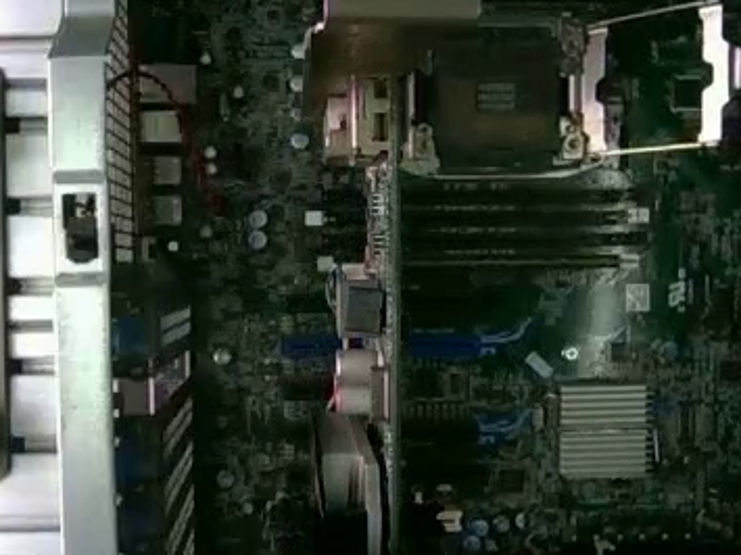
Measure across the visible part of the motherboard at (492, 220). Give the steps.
True size ≈ 25.0 cm
Edges: (485, 23), (505, 554)
Size in the image = √((505 − 485)² + (554 − 23)²) = 531 px
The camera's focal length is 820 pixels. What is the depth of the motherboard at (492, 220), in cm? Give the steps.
Depth = focal length × true size ÷ size in the image = 820 × 25.0 ÷ 531 = 38.6 cm
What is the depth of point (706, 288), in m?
0.386
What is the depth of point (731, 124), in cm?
38.0
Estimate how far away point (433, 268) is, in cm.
38.5
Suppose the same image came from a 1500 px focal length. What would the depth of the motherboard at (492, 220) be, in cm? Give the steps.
Depth = focal length × true size ÷ size in the image = 1500 × 25.0 ÷ 531 = 70.6 cm
